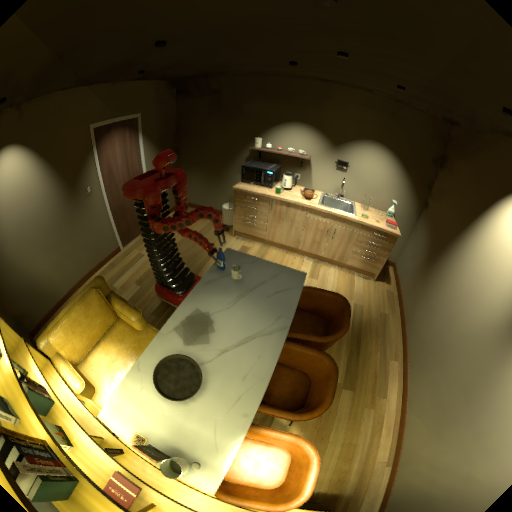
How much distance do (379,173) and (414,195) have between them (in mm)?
656

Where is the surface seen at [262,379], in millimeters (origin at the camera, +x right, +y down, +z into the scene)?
(39, 734, 1079)

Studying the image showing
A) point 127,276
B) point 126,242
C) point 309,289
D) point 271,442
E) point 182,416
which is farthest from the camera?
point 126,242

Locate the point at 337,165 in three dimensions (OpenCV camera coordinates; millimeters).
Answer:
(1160, -1288, 2595)

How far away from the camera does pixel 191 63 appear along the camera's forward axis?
4.970 feet

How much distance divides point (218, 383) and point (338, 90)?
10.957 ft

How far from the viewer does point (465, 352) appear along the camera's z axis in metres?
0.92

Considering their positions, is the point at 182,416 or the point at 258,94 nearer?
the point at 182,416

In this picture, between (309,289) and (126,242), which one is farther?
(126,242)

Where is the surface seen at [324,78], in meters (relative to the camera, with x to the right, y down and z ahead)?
(0.887, -2.299, 1.876)

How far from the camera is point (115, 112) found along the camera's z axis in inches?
74.07

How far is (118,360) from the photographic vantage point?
124.2 cm

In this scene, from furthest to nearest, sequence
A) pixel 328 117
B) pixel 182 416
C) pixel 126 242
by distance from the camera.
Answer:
pixel 126 242 > pixel 328 117 > pixel 182 416

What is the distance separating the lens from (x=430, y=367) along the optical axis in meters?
1.29

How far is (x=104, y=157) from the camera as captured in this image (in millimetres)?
2072

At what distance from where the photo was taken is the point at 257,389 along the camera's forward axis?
1028 millimetres

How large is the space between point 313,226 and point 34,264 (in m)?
3.74

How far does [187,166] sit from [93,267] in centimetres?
247.9

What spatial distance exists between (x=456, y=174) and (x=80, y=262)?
508.6 cm

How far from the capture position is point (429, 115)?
1588 mm

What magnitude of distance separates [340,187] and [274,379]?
2678 millimetres

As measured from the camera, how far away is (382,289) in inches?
107.09

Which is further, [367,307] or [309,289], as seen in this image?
[367,307]
